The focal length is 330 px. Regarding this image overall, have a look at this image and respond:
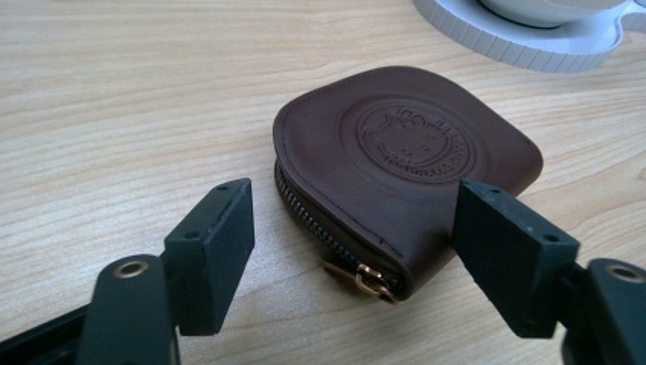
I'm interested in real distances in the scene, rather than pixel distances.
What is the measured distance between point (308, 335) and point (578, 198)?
6.03 inches

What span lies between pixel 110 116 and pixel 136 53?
5.1 cm

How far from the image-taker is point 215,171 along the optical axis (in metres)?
0.147

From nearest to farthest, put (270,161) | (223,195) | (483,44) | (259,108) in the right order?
(223,195)
(270,161)
(259,108)
(483,44)

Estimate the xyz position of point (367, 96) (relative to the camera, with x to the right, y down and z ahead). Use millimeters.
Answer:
(20, -39, 148)

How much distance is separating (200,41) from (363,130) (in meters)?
0.132

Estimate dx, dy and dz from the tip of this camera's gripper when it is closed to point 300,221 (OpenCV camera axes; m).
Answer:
(-0.019, 0.009, 0.025)

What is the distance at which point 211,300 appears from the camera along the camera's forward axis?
70 mm

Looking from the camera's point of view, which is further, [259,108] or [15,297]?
[259,108]

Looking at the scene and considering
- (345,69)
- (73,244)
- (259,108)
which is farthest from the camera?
(345,69)

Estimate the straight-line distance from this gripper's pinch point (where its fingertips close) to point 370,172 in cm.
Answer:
1.5

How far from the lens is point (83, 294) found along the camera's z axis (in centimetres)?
11.0

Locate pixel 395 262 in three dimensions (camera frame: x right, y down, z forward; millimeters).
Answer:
(22, 24, 101)

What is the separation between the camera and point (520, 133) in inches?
5.91

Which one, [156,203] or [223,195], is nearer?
[223,195]

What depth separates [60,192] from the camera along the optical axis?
0.131 meters

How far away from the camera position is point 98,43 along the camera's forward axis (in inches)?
7.40

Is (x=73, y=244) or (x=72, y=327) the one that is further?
(x=73, y=244)

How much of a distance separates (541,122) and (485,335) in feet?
0.474

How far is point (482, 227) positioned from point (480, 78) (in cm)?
17.4

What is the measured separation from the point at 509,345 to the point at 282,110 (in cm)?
12.2

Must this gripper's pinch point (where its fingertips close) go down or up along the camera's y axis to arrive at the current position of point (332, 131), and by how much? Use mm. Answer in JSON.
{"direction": "up", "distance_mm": 28}

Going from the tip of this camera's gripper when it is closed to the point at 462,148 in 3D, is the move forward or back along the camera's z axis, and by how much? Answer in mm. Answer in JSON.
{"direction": "forward", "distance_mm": 24}

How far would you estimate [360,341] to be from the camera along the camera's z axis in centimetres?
11.4

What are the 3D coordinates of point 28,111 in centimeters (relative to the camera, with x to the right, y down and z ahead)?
(-13.7, -3.3, 15.2)

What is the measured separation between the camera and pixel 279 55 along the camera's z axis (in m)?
0.205

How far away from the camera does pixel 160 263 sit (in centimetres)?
6.6
